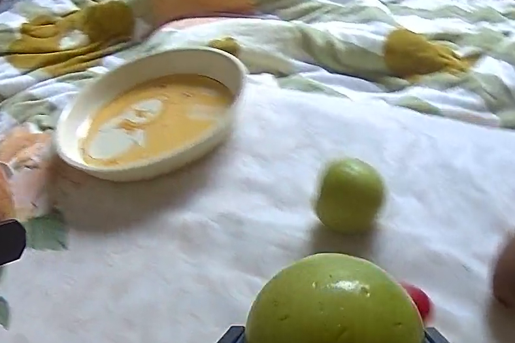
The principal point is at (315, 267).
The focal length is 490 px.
Q1. where is the smaller green apple relative to the camera? answer as x, y, z in centimetres, using x right, y down, z forward.
A1. (1.4, -1.7, 32.5)

